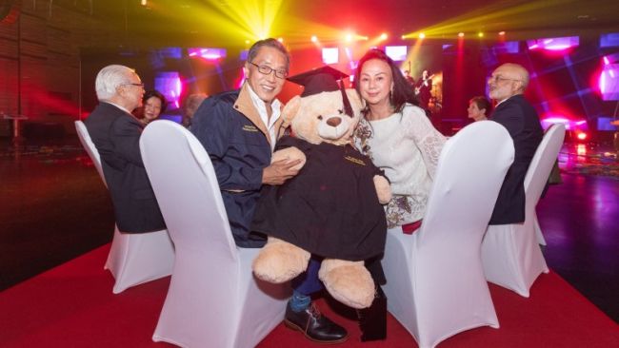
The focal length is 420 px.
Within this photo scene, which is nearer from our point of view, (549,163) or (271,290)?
(271,290)

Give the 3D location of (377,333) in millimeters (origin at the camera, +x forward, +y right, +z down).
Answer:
(1953, 314, 735)

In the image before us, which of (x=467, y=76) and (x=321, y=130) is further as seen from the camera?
(x=467, y=76)

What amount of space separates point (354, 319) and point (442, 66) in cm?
1300

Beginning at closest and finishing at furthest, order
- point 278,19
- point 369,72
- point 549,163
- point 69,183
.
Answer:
point 369,72 < point 549,163 < point 69,183 < point 278,19

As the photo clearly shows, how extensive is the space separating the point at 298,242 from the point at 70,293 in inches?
65.8

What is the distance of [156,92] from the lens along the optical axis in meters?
4.34

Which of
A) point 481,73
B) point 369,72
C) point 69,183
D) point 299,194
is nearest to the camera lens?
point 299,194

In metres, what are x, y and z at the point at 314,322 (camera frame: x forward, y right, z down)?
(2.02, 0.02, 0.71)

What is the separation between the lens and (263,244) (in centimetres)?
192

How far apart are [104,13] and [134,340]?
13.0 m

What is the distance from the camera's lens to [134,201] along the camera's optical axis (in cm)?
261

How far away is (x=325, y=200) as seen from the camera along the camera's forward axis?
1.80 metres

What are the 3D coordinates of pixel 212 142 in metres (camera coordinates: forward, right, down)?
(1.88, -0.43, -0.14)

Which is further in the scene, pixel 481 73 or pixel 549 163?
pixel 481 73

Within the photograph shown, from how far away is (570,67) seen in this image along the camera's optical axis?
14.5m

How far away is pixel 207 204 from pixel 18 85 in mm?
14168

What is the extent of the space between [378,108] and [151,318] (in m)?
1.63

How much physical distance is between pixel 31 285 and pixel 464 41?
1386 centimetres

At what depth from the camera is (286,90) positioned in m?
14.4

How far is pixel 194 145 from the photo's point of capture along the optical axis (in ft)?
5.22

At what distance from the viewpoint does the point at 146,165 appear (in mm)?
1789

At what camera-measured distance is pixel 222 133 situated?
74.2 inches
